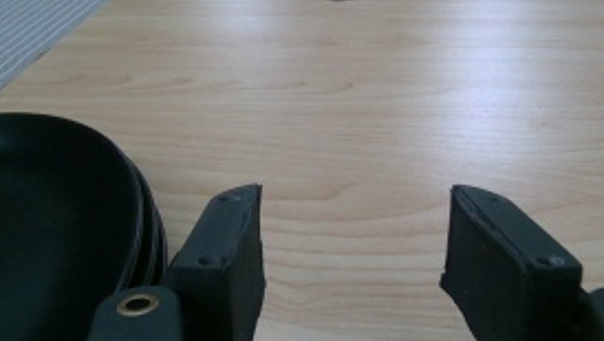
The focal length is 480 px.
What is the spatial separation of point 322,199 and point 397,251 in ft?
0.165

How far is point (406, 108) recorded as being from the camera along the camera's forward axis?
0.293 meters

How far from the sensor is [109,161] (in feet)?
0.725

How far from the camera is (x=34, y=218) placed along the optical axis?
0.227 m

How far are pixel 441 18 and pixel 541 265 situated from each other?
0.343 meters

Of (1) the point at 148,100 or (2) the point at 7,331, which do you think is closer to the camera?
(2) the point at 7,331

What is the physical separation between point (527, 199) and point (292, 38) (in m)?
0.226

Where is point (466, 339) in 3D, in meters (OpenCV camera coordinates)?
(0.063, 0.065, 0.178)

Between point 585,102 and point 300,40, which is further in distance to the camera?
point 300,40

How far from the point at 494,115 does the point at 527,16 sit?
13.5 centimetres

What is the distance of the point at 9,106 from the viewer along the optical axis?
1.163 feet

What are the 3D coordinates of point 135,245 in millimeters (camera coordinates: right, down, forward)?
(-60, 27, 173)

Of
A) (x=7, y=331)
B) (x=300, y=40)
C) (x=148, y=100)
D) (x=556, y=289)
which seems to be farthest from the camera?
(x=300, y=40)

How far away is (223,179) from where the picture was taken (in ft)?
0.870

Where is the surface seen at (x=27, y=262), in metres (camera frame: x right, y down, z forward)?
(-0.121, 0.041, 0.212)

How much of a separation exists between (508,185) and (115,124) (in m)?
0.243

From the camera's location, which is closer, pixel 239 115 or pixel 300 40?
pixel 239 115

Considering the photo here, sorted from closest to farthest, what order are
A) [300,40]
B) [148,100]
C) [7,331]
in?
[7,331], [148,100], [300,40]

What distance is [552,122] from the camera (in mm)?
266

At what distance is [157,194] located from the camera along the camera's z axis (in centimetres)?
26.3

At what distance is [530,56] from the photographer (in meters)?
0.321

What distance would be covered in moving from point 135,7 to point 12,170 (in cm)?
27.4

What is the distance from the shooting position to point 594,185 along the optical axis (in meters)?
0.227
